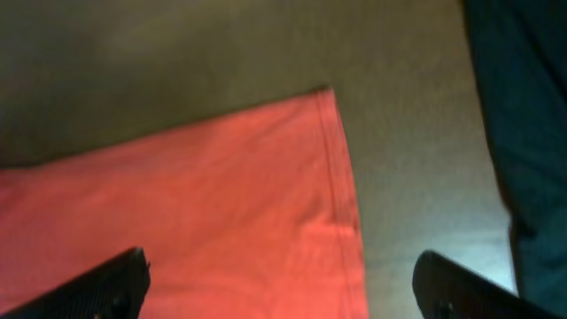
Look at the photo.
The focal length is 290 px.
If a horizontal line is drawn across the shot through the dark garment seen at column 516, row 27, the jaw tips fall below it.
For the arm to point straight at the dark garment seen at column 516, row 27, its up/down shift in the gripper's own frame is 72 millimeters up.
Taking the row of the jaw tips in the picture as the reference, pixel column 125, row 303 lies below it.
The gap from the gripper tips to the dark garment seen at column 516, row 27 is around 275 millimeters.
